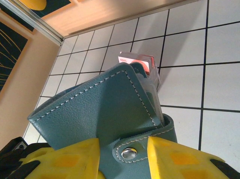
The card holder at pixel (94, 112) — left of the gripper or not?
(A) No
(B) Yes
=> B
